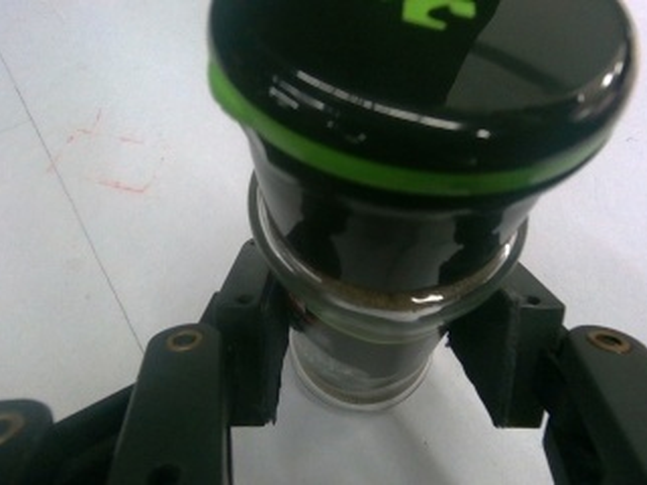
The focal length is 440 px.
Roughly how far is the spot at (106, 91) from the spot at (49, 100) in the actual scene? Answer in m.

0.024

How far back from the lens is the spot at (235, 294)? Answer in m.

0.076

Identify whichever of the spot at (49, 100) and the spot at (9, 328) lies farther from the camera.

spot at (49, 100)

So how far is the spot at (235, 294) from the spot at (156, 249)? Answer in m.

0.087

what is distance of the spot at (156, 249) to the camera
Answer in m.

0.151

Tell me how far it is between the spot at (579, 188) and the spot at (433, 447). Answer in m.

0.108

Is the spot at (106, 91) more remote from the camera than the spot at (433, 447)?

yes

